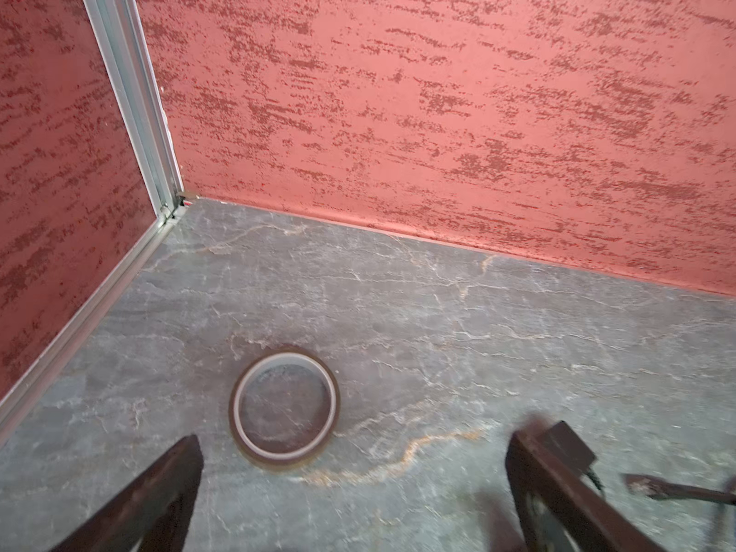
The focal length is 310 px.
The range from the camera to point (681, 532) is 268 millimetres.
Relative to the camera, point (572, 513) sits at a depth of 70 millimetres.
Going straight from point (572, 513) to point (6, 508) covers 324 millimetres.
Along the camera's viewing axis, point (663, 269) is 514 millimetres out.
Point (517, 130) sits 382 millimetres from the camera.
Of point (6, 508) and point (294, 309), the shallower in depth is point (6, 508).
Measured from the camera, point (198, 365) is 279 millimetres away.
